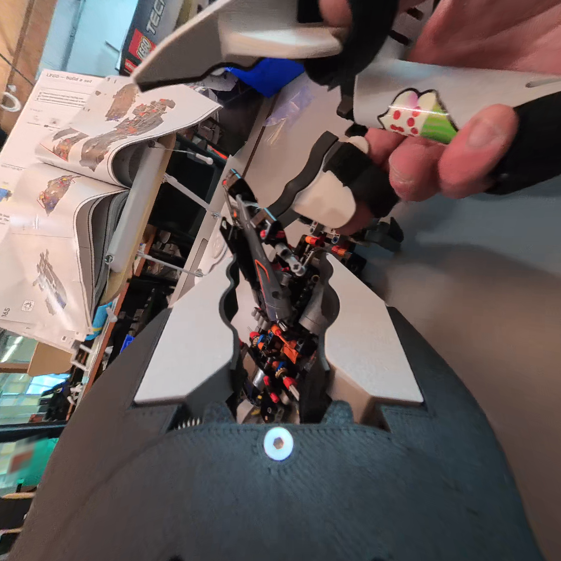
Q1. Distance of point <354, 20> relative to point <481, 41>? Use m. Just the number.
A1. 0.062

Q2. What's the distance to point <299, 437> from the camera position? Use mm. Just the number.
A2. 50

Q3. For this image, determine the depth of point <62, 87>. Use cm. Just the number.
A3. 43.0

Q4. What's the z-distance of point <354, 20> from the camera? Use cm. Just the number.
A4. 8.1

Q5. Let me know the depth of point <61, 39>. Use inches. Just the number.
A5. 184.7

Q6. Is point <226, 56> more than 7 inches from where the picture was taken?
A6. No.

